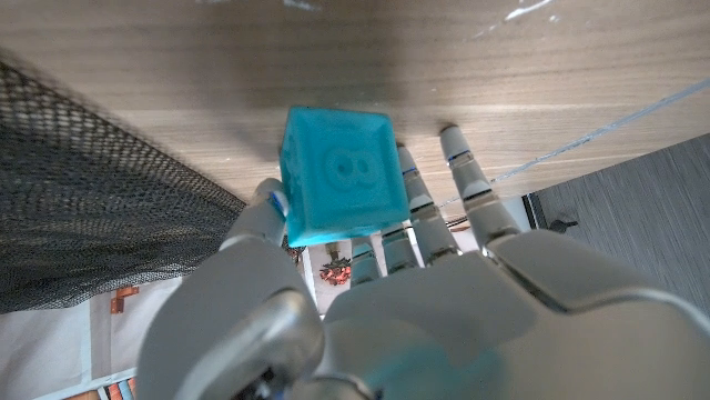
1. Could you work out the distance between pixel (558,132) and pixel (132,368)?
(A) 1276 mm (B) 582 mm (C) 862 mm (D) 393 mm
C
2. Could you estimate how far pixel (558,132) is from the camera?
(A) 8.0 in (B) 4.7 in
A
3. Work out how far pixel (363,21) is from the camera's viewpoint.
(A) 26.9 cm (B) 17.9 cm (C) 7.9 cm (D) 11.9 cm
C
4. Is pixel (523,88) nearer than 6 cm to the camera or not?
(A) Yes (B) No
B
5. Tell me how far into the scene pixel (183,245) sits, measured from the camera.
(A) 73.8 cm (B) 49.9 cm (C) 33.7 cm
C
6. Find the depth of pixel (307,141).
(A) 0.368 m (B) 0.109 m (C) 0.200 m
B
